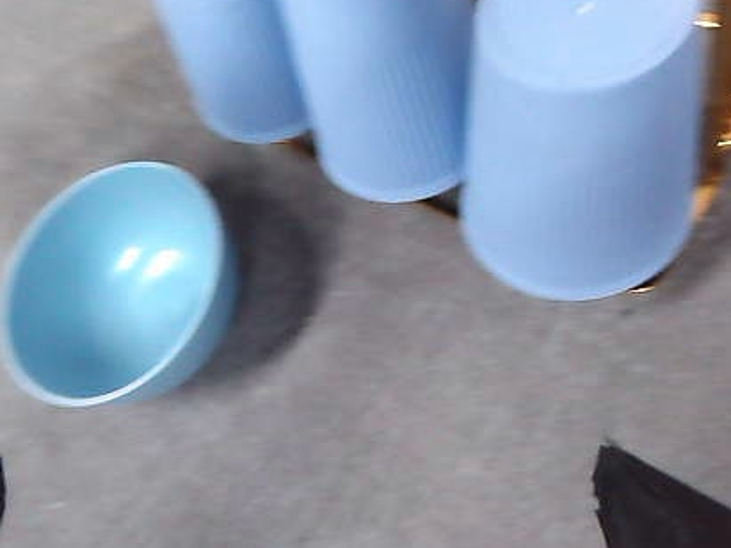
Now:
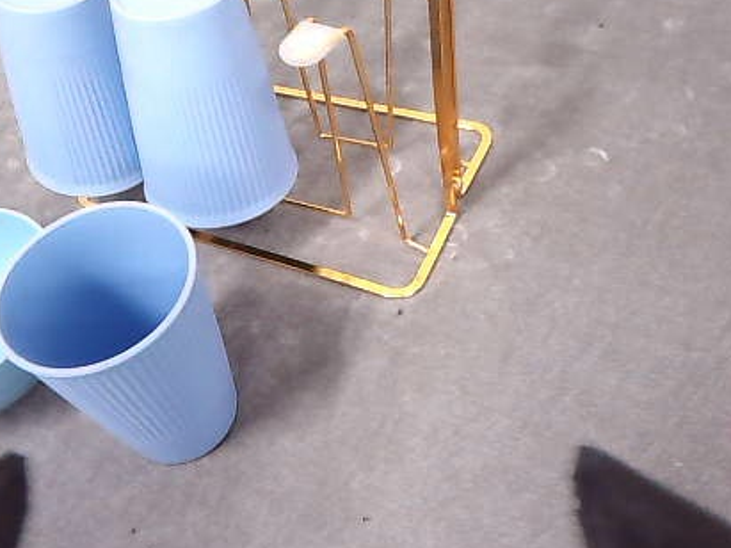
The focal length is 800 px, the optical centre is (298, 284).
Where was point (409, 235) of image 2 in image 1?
hidden
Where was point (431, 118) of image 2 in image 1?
[702, 21]
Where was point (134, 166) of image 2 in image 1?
[307, 111]
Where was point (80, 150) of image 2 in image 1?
[245, 98]
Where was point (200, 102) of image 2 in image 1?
[379, 72]
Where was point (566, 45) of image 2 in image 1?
out of view
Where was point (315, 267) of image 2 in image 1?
hidden
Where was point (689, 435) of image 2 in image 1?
out of view
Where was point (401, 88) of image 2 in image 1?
out of view
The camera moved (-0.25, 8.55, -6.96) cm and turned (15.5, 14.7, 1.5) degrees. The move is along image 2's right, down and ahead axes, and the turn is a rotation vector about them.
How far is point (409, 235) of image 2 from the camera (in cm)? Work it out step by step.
Same point in image 1: hidden, so can't triangulate
Depth by eye: about 42.8 cm
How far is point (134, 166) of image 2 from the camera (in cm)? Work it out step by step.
Same point in image 1: (307, 111)
Lens distortion: small
Without the rotation = (307, 111) rotated by (-15.5, -14.7, -1.5) degrees = (97, 332)
Shift in y = 332 - 166 = 166 px
Pixels from centre = 332 - 284 = 48 px
Depth = (focal length * move down - pixels from centre * move ahead) / shift = (800 * 8.55 - 48 * (-6.96)) / 166 = (6840 - (-334.08)) / 166 = 7174.08 / 166 = 43.2 cm
